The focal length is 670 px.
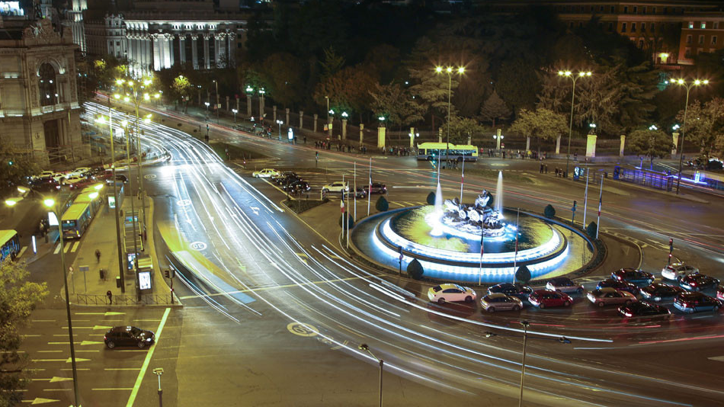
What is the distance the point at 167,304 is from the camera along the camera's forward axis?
3980 centimetres

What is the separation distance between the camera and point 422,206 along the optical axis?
61.8 meters

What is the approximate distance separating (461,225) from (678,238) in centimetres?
1816

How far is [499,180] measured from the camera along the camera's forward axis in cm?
6086

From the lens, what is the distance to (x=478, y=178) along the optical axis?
3031 inches

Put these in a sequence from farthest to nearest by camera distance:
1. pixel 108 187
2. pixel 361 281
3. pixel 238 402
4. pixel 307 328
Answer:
pixel 108 187, pixel 361 281, pixel 307 328, pixel 238 402

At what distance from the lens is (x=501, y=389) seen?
30229 millimetres

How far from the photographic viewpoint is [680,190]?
7193 centimetres

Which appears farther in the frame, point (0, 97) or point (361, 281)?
point (0, 97)

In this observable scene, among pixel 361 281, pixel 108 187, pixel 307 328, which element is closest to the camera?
pixel 307 328

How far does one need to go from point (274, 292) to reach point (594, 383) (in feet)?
65.1

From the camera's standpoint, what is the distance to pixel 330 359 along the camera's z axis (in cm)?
3284

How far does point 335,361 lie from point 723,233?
39.5 metres

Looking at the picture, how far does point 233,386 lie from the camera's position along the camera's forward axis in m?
30.2

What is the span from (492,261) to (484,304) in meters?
7.50

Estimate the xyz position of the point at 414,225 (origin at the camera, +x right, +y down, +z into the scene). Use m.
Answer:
(4.31, 1.83, 54.17)

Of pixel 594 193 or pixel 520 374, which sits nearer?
pixel 520 374

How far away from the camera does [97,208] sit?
61.1 m

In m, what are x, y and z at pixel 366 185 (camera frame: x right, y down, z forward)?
(0.44, -1.88, 70.18)

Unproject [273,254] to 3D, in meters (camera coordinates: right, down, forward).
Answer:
(-6.55, 3.74, 49.20)

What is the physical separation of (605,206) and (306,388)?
44.0 m

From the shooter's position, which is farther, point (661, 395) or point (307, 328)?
point (307, 328)

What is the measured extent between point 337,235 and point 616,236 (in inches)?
897
